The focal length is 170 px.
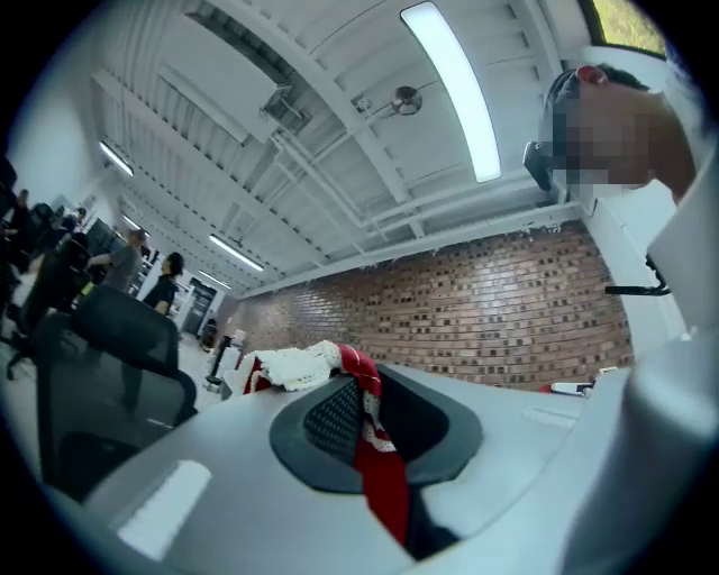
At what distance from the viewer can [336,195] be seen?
155.9cm

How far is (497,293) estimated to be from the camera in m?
1.132

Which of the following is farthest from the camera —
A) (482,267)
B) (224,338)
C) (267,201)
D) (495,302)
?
(224,338)

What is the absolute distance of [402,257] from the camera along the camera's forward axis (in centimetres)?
192.6

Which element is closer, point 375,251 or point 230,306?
point 375,251

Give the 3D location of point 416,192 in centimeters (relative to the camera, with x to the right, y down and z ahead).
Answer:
(55.4, -98.9, 165.8)

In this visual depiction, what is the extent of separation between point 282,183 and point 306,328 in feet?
6.399

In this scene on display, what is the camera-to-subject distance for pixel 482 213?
5.350 ft

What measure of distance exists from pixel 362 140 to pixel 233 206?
7.733 feet

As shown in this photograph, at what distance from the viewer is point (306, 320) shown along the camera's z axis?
238.1cm

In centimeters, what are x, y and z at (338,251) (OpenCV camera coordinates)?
(-44.1, -56.6, 283.2)

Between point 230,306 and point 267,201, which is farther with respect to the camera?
point 230,306

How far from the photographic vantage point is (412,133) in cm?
114.0

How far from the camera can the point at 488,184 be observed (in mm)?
1183

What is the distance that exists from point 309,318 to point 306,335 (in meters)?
0.257

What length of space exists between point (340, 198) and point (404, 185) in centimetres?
68.5

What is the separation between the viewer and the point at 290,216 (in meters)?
2.299
